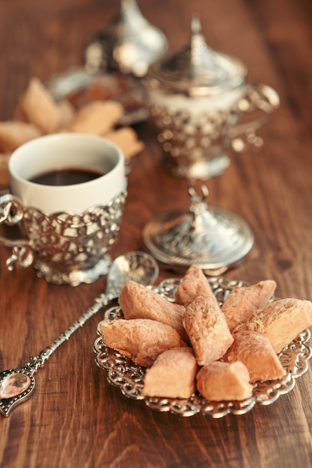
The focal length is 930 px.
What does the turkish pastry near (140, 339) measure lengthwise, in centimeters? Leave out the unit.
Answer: 4.2
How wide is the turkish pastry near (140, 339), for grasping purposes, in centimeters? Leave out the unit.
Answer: 2.2
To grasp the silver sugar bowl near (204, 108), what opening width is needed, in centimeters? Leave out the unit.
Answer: 8.7
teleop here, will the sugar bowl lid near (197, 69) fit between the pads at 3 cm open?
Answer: no
